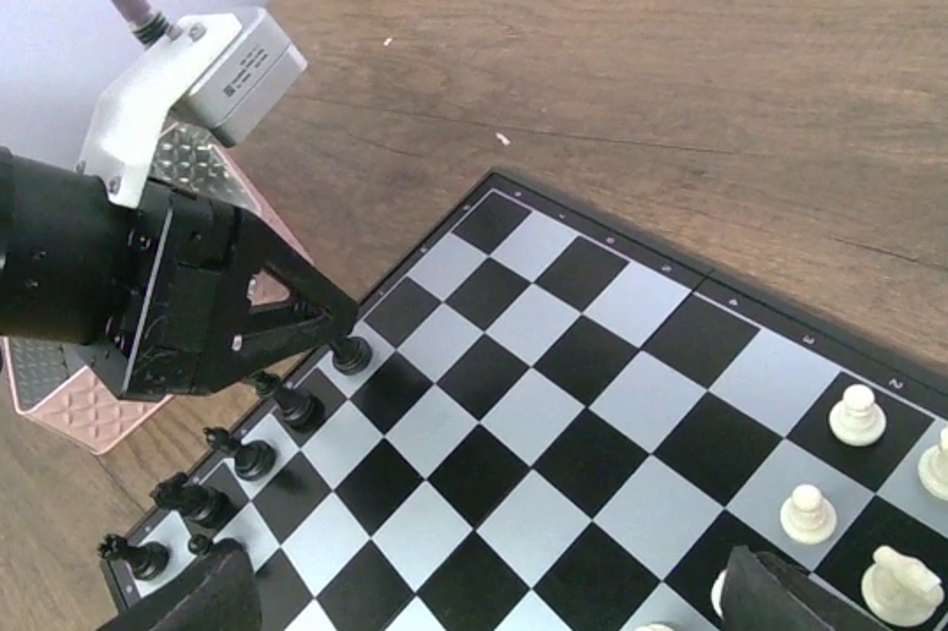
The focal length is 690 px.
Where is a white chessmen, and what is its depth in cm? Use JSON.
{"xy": [901, 593], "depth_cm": 18.0}
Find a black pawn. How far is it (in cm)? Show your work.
Location: (147, 559)
Edge pixels: (97, 550), (166, 565)
Span in pixels = sqrt((166 - 97)^2 + (565 - 550)^2) = 71 px
Real span: about 3.0 cm
Distance from the camera = focal length * real span / span in pixels = 690 * 3.0 / 71 = 29.2 cm
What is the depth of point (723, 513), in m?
0.225
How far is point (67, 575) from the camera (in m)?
0.356
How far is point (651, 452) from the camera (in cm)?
24.6
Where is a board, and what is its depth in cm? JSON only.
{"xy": [584, 413], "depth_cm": 26.5}
